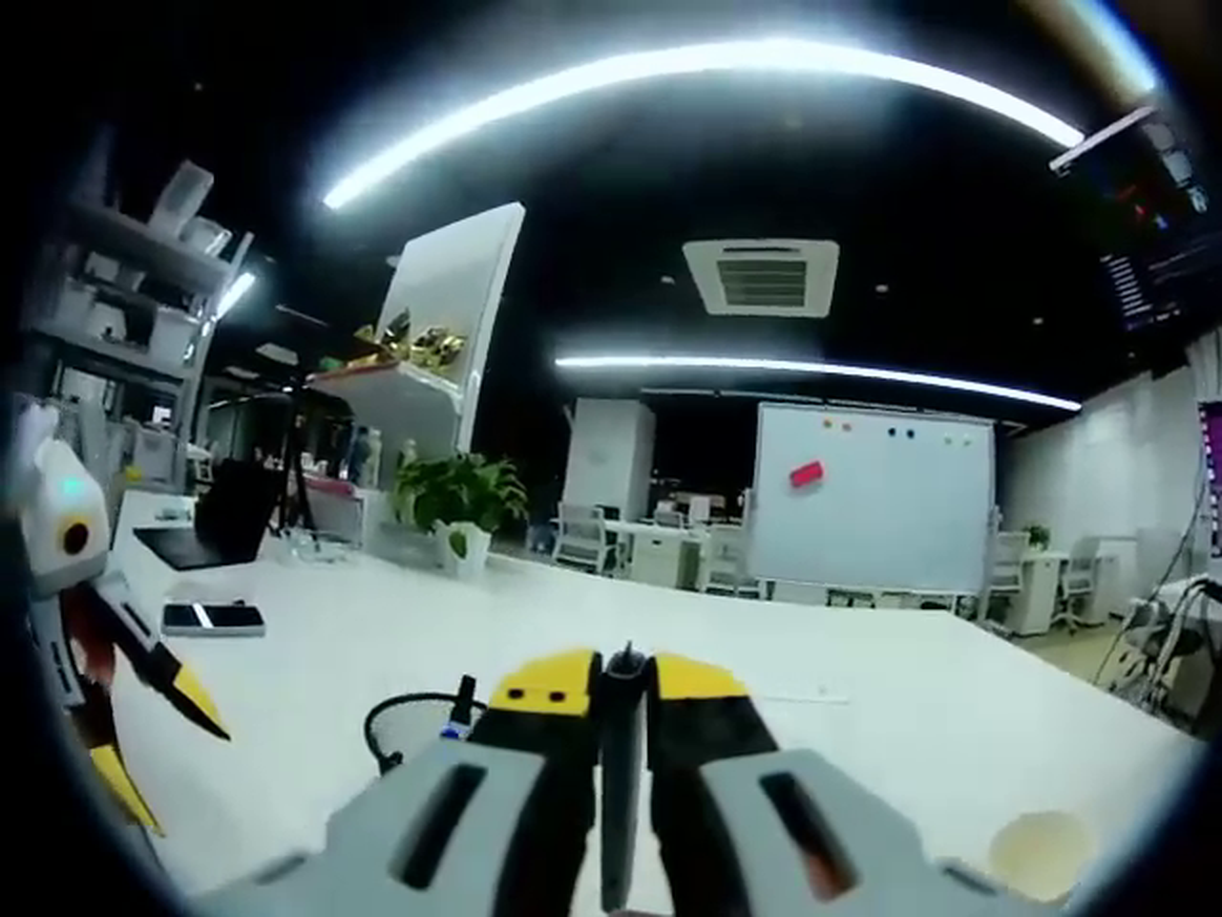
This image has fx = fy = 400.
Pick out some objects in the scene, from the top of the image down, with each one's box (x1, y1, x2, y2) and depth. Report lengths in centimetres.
whiteboard: [748, 403, 995, 594], 113.5 cm
green potted plant: [391, 453, 527, 579], 87.3 cm
red whiteboard eraser: [789, 460, 825, 487], 121.2 cm
white office chair: [552, 504, 617, 575], 339.9 cm

